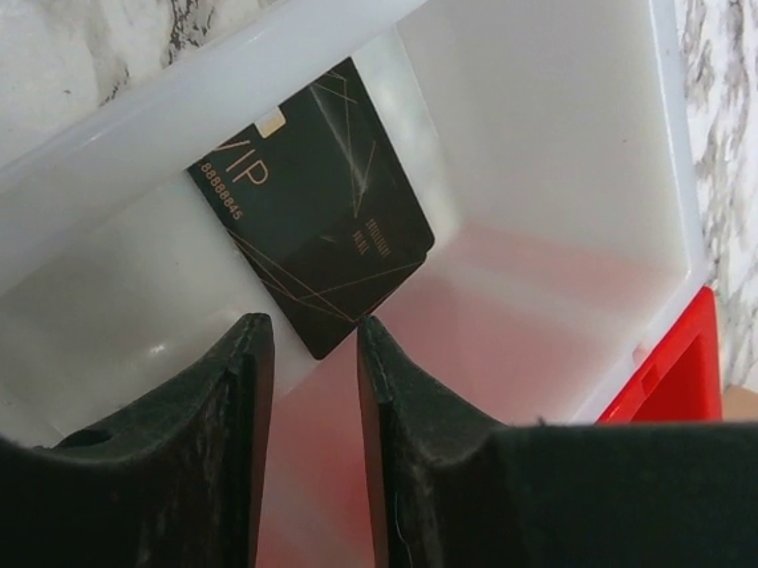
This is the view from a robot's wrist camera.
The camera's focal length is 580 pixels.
> Relative to the white bin seen at x=39, y=303, is steering to the left a move away from or toward it?
toward
> Rotating the image by a full turn, which half holds the white bin seen at x=39, y=303, left or right?
left
